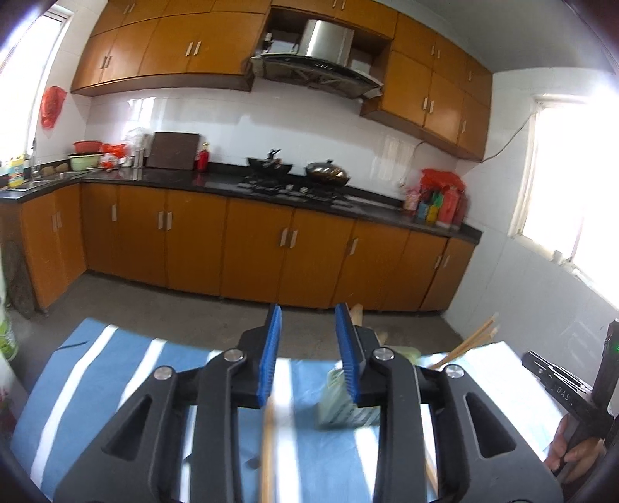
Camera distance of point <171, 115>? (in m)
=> approximately 1.429 meters
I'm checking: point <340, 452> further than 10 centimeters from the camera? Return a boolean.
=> true
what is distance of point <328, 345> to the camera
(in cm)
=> approximately 137.4 centimeters
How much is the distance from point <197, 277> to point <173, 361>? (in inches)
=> approximately 44.5 inches
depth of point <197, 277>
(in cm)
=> approximately 139.7 centimeters
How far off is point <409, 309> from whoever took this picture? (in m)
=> approximately 1.796 meters
